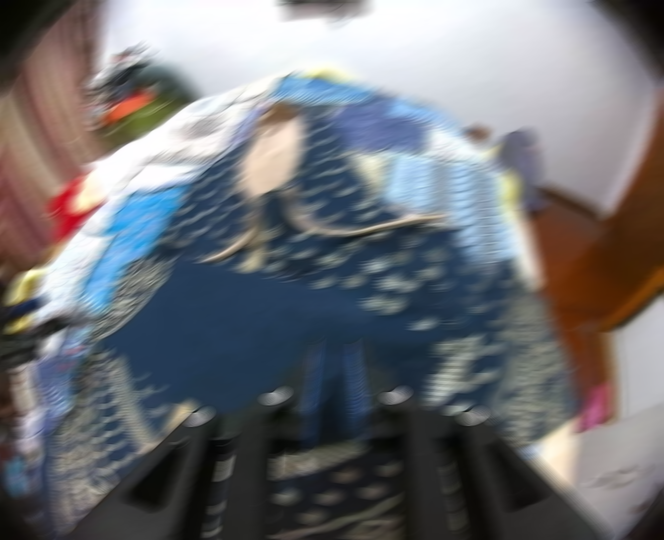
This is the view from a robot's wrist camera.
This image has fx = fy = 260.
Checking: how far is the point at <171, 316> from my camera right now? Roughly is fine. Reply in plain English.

Close to 22 cm.

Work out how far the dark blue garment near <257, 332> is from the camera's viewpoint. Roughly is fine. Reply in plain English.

Somewhere near 19 cm.

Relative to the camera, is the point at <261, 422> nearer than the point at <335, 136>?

Yes

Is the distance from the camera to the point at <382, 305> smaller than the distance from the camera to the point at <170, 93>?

Yes

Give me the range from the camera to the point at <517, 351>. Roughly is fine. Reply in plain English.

About 16 cm.

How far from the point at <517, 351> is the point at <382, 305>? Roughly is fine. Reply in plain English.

12 cm

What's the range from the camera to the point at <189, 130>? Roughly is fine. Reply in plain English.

Roughly 50 cm.

